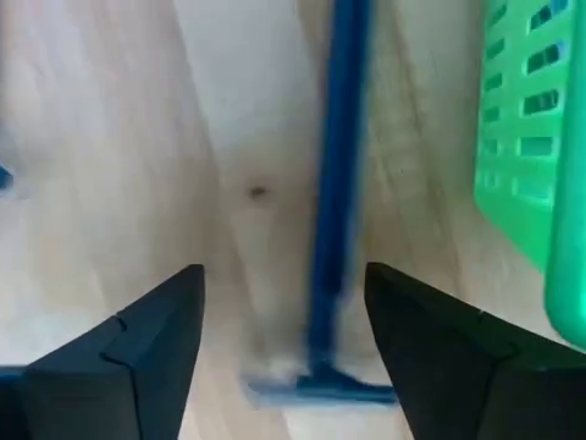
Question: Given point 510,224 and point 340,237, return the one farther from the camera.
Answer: point 340,237

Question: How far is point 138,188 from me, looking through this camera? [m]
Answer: around 0.11 m

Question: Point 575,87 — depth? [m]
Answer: around 0.05 m

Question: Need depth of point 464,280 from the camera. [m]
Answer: around 0.12 m

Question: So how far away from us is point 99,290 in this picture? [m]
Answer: around 0.12 m

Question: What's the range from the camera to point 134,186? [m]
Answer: around 0.11 m

